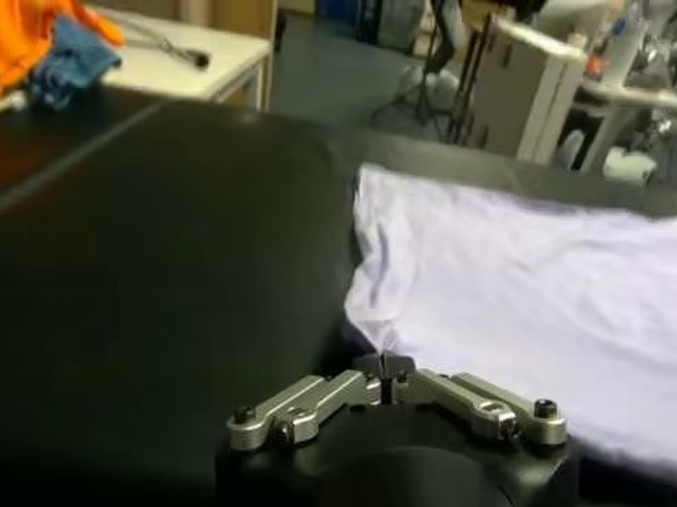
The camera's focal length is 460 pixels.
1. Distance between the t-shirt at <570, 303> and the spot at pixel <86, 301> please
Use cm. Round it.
About 40cm apart.
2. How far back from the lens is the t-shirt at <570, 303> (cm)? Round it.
Depth: 40cm.
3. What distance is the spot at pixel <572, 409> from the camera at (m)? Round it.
The depth is 0.30m.
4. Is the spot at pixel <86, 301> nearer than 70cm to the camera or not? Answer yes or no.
Yes.
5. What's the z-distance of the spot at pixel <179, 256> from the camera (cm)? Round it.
About 39cm.
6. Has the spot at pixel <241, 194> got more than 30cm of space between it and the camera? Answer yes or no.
Yes.
